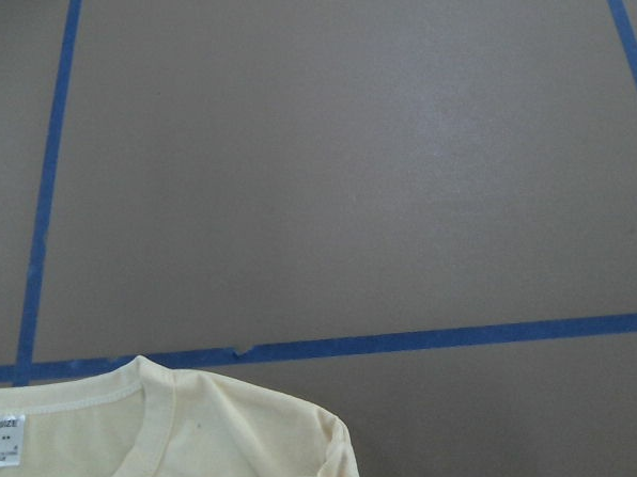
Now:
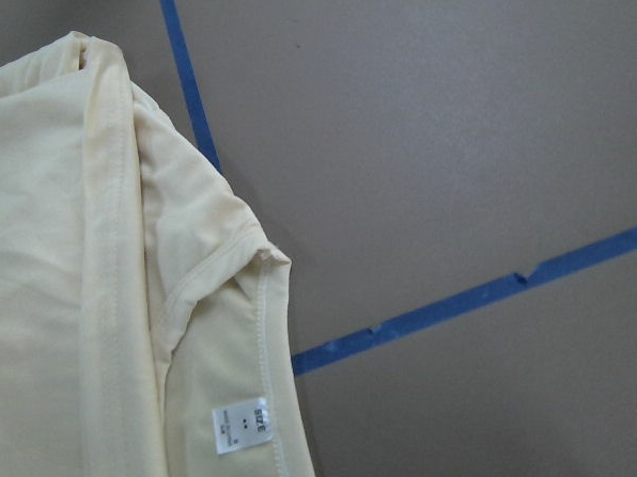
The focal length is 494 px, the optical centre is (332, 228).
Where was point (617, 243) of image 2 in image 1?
[319, 347]
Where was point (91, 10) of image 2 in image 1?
[8, 2]
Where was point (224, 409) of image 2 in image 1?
out of view
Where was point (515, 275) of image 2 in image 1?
[232, 350]
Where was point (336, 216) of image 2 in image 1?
[123, 255]
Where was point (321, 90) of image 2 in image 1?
[158, 140]
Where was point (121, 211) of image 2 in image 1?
out of view
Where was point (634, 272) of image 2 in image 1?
[320, 375]
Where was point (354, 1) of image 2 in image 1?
[218, 68]
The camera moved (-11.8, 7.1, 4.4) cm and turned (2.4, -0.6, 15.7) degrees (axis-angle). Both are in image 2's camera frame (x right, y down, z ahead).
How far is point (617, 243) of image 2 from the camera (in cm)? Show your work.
In image 1: (319, 347)
Lens distortion: small
With the camera's turn undone = (319, 347) rotated by (-2.4, 0.6, -15.7) degrees = (360, 367)
Shift in x = 360 - 617 = -257 px
Pixels from centre = 360 - 332 = 28 px
Depth = (focal length * move right - pixels from centre * move ahead) / shift = (494 * (-11.8) - 28 * 4.4) / (-257) = (-5829.2 - 123.2) / (-257) = -5952.4 / (-257) = 23.2 cm
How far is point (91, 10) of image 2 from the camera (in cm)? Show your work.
In image 1: (8, 2)
Lens distortion: small
With the camera's turn undone = (8, 2) rotated by (-2.4, 0.6, -15.7) degrees = (-25, 120)
Shift in x = -25 - 91 = -116 px
Pixels from centre = -25 - 332 = -357 px
Depth = (focal length * move right - pixels from centre * move ahead) / shift = (494 * (-11.8) - (-357) * 4.4) / (-116) = (-5829.2 - (-1570.8)) / (-116) = -4258.4 / (-116) = 36.7 cm
